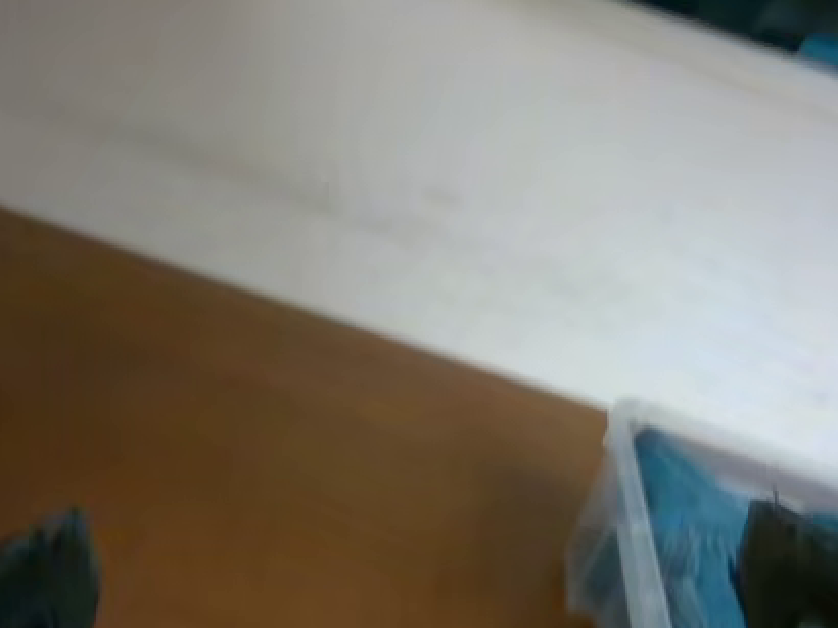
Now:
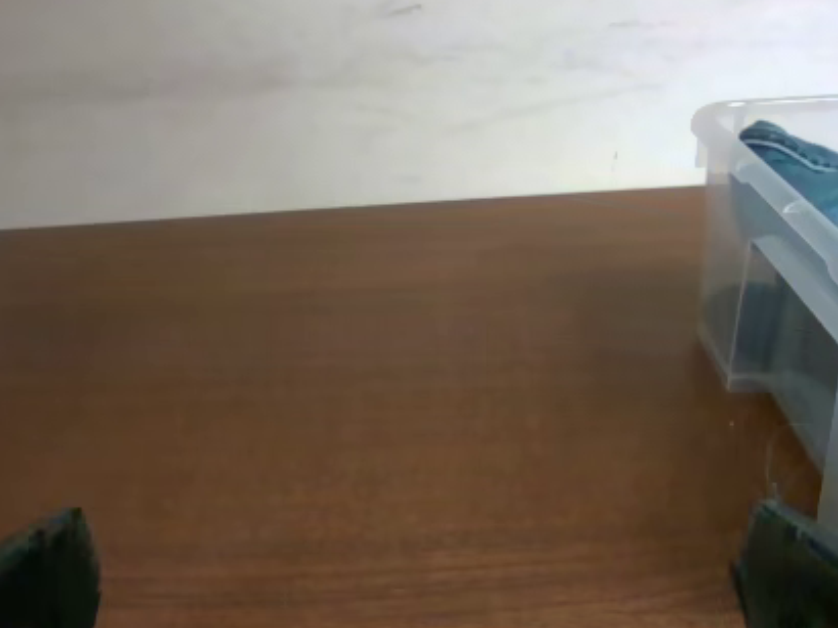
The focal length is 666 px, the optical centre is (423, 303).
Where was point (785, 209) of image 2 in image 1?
[634, 526]
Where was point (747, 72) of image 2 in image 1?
[679, 349]
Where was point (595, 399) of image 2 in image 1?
[470, 581]
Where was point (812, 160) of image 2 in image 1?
[680, 473]
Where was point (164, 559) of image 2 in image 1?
[117, 598]
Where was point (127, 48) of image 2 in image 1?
[218, 134]
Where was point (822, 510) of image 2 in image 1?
out of view
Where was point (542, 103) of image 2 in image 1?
[521, 308]
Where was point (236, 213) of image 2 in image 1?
[246, 287]
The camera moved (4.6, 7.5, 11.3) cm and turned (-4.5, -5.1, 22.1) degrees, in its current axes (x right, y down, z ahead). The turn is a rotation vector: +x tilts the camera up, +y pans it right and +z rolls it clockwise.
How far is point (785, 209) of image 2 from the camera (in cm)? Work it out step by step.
Same point in image 1: (634, 526)
Lens distortion: small
Corrected for the turn = (634, 526) rotated by (4.5, 5.1, -22.1) degrees = (756, 370)
Shift in y = 370 - 209 = 161 px
Pixels from centre = 370 - 303 = 67 px
Depth = (focal length * move down - pixels from centre * move ahead) / shift = (666 * 7.5 - 67 * 11.3) / 161 = (4995 - 757.1) / 161 = 4237.9 / 161 = 26.3 cm
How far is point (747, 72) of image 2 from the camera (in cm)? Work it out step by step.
Same point in image 1: (679, 349)
Lens distortion: small
Corrected for the turn = (679, 349) rotated by (4.5, 5.1, -22.1) degrees = (738, 183)
Shift in y = 183 - 72 = 111 px
Pixels from centre = 183 - 303 = -120 px
Depth = (focal length * move down - pixels from centre * move ahead) / shift = (666 * 7.5 - (-120) * 11.3) / 111 = (4995 - (-1356)) / 111 = 6351 / 111 = 57.2 cm
